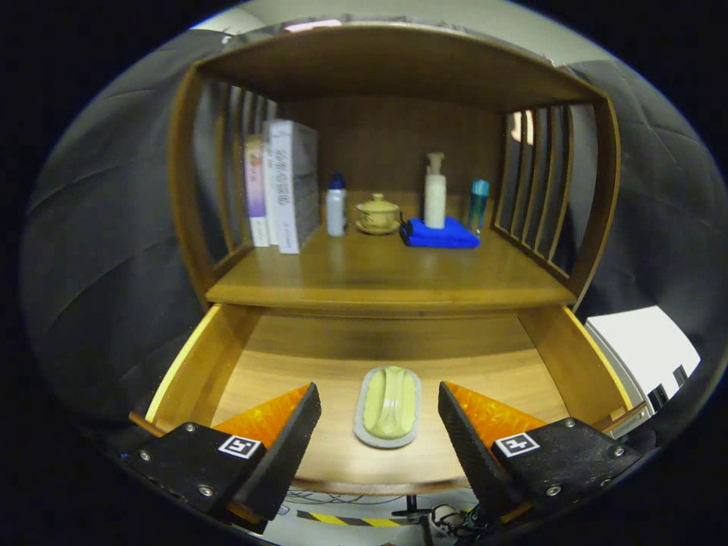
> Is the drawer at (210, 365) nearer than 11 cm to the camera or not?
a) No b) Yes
a
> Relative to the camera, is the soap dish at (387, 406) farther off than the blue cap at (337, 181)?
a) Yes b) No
b
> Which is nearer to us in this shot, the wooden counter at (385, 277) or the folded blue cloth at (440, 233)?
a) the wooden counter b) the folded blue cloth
a
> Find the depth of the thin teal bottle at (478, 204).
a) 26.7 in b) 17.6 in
b
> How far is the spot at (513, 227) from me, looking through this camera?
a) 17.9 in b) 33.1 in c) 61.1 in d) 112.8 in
a
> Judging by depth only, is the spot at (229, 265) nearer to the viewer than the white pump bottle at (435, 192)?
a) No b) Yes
b
